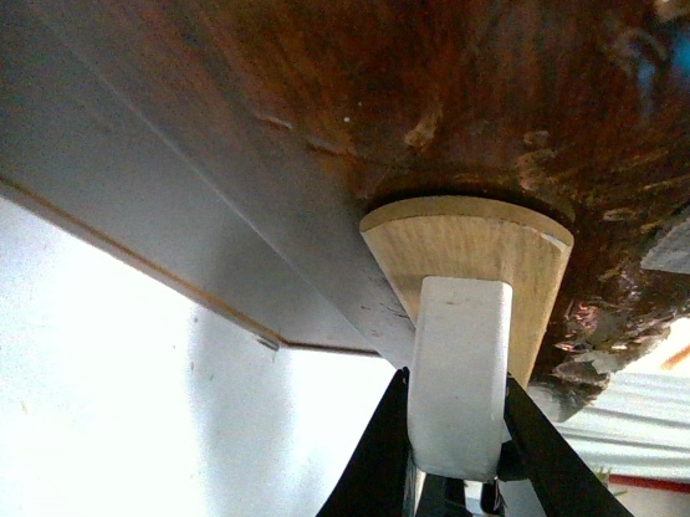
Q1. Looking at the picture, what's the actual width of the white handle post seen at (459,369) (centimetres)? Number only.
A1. 1.4

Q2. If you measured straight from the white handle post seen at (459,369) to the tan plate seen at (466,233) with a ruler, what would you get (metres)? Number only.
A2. 0.020

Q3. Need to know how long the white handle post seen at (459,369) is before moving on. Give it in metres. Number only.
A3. 0.031

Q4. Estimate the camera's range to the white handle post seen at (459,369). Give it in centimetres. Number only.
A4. 7.2

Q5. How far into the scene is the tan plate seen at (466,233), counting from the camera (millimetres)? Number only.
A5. 65

